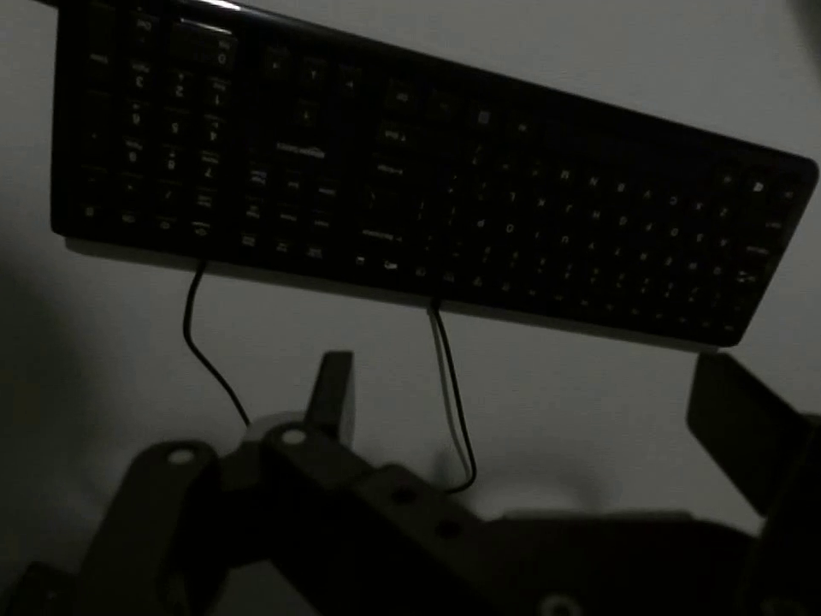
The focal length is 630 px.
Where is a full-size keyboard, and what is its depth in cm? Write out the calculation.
Position in the image: (422, 174)
Opposite edges: (52, 110), (795, 230)
Span in the image = √((795 - 52)² + (230 - 110)²) = 753 px
Actual span ≈ 45.0 cm
Depth = focal length × actual span / span in the image = 630 × 45.0 / 753 = 37.6 cm
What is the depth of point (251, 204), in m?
0.350
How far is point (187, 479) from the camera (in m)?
0.101
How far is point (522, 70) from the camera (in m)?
0.358
